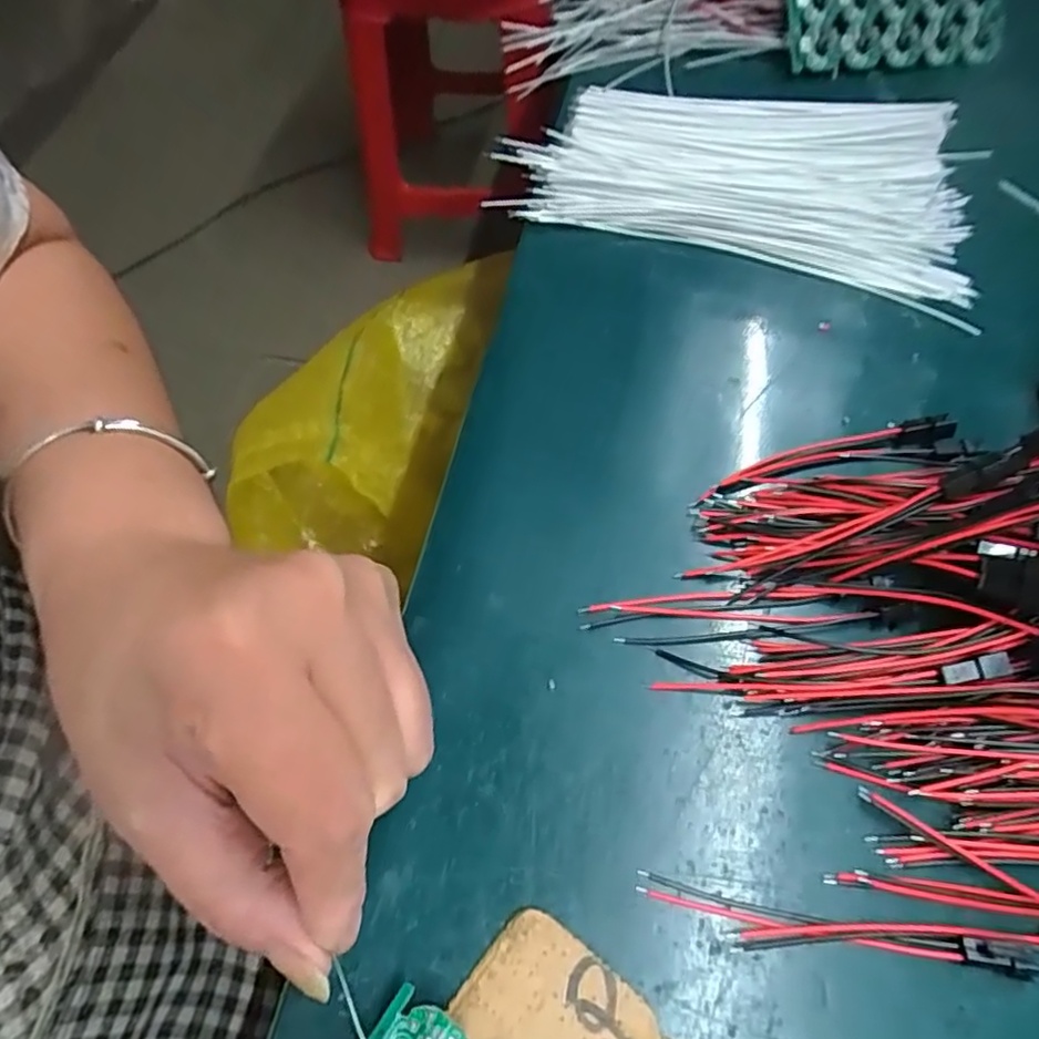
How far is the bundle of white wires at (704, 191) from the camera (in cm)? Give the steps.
Edge pixels: (491, 156), (971, 279)
Real size ≈ 23.3 cm
Apparent size = sqrt((971 - 491)^2 + (279 - 156)^2) = 496 px
Focal length ≈ 690 px
Depth = focal length * real size / apparent size = 690 * 23.3 / 496 = 32.4 cm
